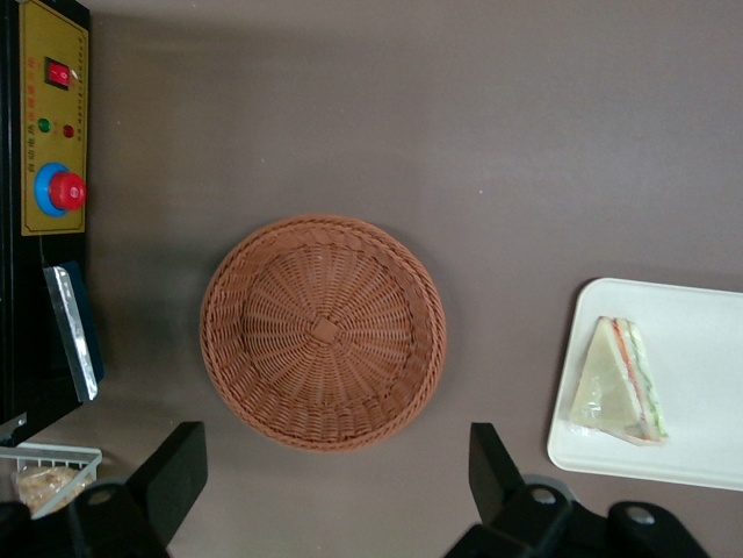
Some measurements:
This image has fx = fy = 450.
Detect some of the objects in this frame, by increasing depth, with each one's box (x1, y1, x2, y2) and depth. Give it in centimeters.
1. wrapped triangle sandwich: [570, 316, 668, 445]; 52.7 cm
2. white rectangular tray: [548, 278, 743, 491]; 56.9 cm
3. round brown wicker basket: [201, 215, 446, 451]; 57.1 cm
4. white plastic basket: [0, 443, 102, 518]; 61.9 cm

